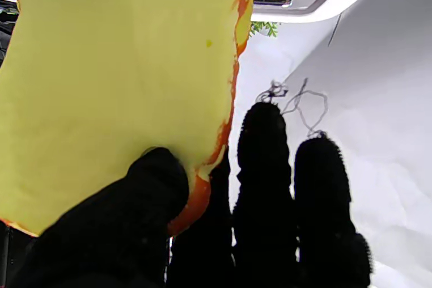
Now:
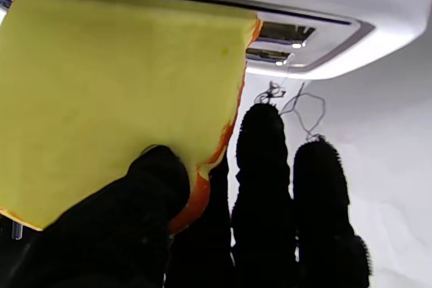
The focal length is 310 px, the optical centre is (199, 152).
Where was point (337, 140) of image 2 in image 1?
[339, 107]
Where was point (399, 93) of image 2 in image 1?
[399, 53]
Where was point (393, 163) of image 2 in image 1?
[396, 123]
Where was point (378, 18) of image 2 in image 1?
out of view
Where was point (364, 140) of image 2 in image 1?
[367, 104]
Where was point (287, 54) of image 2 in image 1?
out of view
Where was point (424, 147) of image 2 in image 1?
[426, 103]
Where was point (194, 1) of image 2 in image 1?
out of view
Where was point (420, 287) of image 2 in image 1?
[430, 240]
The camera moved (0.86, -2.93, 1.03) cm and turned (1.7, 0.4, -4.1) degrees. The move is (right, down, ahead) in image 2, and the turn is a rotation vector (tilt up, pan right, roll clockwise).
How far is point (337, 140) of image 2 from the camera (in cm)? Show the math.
Match in image 1: (339, 107)
Lens distortion: small
Without the rotation = (339, 107) rotated by (-1.7, -0.4, 4.1) degrees = (338, 126)
Disparity in y = 126 - 140 = -14 px
Pixels from centre = 126 - 152 = -26 px
Depth = (focal length × move down - pixels from centre × move ahead) / disparity = (310 × (-2.93) - (-26) × 1.03) / (-14) = (-908.3 - (-26.78)) / (-14) = -881.52 / (-14) = 63.0 cm
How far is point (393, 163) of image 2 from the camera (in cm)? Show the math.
Match in image 1: (396, 123)
Lens distortion: small
Without the rotation = (396, 123) rotated by (-1.7, -0.4, 4.1) degrees = (394, 146)
Disparity in y = 146 - 163 = -17 px
Pixels from centre = 146 - 152 = -6 px
Depth = (focal length × move down - pixels from centre × move ahead) / disparity = (310 × (-2.93) - (-6) × 1.03) / (-17) = (-908.3 - (-6.18)) / (-17) = -902.12 / (-17) = 53.1 cm
